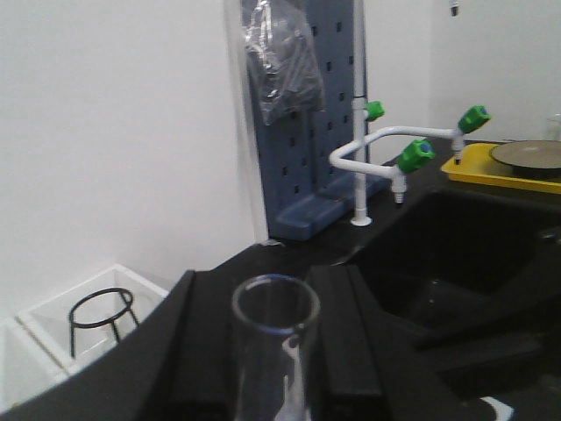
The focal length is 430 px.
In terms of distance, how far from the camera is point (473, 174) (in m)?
1.097

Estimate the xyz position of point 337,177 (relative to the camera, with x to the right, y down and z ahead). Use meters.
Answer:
(0.173, -0.035, 1.107)

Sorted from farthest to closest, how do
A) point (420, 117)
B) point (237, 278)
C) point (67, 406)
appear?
1. point (420, 117)
2. point (237, 278)
3. point (67, 406)

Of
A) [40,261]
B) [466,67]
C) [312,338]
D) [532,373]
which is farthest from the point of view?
[466,67]

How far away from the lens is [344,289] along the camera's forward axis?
0.106 m

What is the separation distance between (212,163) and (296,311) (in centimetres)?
74.4

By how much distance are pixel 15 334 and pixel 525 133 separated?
135.5 centimetres

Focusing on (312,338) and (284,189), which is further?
(284,189)

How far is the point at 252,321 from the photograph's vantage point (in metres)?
0.094

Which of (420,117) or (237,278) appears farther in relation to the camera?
(420,117)

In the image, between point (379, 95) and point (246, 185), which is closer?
point (246, 185)

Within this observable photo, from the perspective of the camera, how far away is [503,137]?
133.5 centimetres

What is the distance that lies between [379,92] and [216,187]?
635 mm

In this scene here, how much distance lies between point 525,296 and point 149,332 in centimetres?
17.4

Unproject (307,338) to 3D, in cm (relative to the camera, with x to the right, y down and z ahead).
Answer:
(0.8, 3.1, 9.0)

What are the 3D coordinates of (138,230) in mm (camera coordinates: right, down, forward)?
(-222, 66, 733)

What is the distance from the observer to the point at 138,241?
29.03 inches

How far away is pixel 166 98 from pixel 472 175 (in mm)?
781

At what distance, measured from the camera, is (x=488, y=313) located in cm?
19.4

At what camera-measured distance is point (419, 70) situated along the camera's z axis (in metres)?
1.384

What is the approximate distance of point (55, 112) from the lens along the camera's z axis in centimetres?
60.2

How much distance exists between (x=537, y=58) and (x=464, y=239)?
56.1 centimetres

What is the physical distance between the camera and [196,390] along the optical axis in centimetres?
7.8
